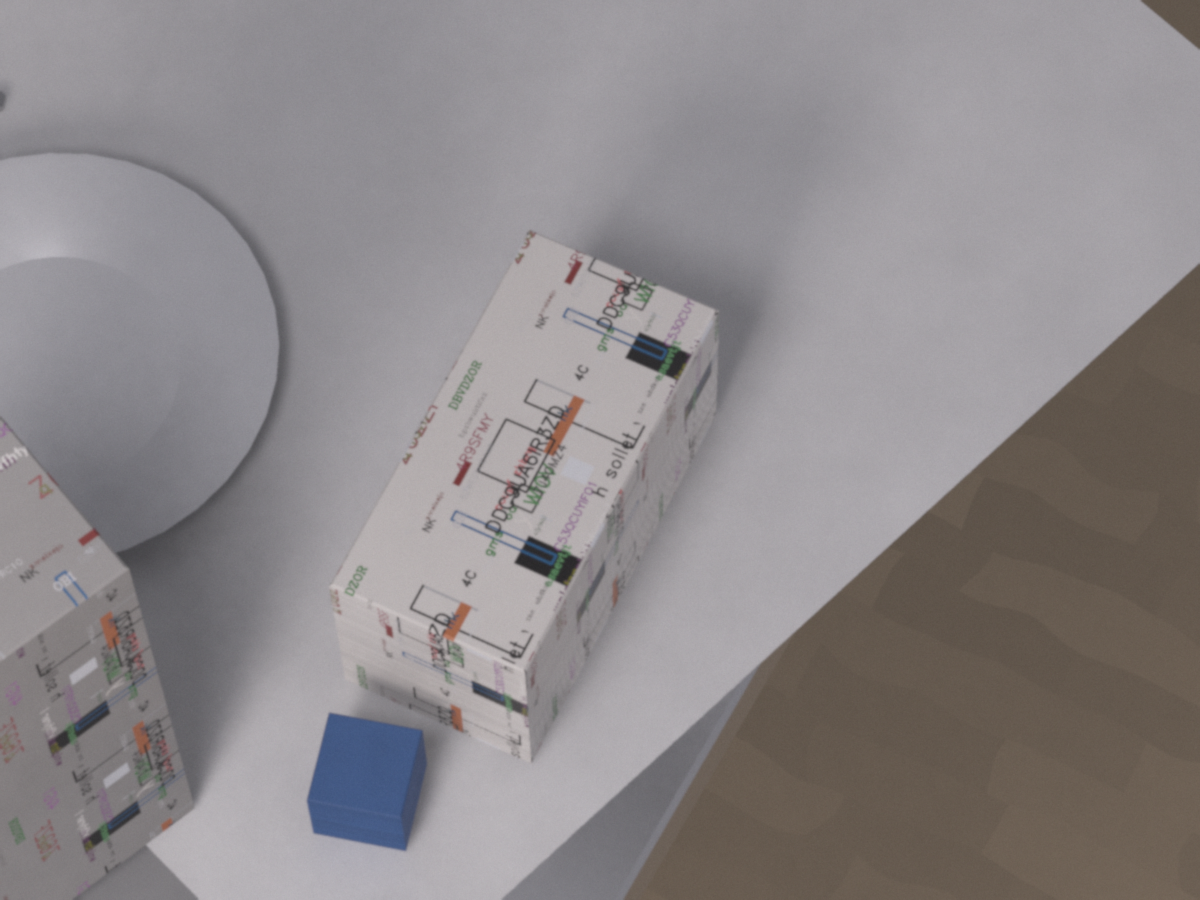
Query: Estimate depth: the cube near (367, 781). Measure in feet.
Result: around 4.1 feet
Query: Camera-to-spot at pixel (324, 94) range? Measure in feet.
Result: around 4.5 feet
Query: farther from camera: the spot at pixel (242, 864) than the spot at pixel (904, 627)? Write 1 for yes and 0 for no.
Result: 0
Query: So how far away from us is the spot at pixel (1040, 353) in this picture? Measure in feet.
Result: around 4.4 feet
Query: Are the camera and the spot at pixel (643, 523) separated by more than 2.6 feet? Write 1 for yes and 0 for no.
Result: 1
